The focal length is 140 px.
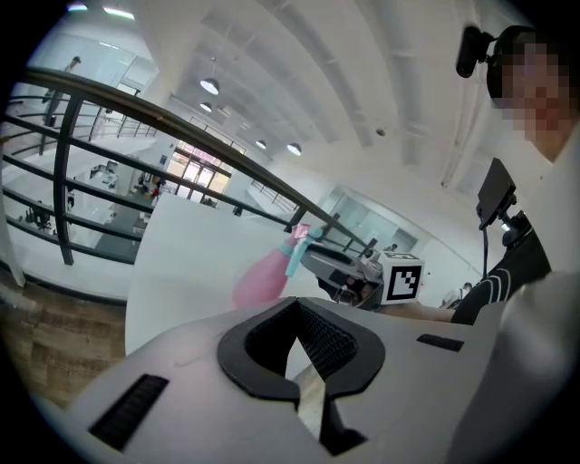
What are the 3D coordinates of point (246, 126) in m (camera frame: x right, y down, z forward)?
(-2.153, -5.036, 5.443)

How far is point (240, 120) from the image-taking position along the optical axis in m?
5.042

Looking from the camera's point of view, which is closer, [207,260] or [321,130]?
[207,260]

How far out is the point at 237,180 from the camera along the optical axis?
744.0 cm

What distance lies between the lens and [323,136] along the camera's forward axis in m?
4.945

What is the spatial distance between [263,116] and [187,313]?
747.6cm

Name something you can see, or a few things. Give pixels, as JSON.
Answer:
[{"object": "spray bottle", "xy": [260, 280]}]

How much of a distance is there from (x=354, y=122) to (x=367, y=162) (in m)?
1.408

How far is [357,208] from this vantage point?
5.886 meters

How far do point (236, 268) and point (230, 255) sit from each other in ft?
0.180

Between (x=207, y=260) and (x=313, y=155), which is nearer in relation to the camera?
(x=207, y=260)

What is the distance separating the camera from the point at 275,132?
6.238 m

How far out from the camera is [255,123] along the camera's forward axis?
549.3 centimetres

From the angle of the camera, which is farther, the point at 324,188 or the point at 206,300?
the point at 324,188

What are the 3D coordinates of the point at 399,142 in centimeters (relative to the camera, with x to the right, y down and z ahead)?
(283.8, -235.4, 269.6)

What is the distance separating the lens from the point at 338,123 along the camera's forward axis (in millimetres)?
3814

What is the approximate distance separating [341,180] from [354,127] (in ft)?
6.149

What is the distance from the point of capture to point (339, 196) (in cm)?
626.3
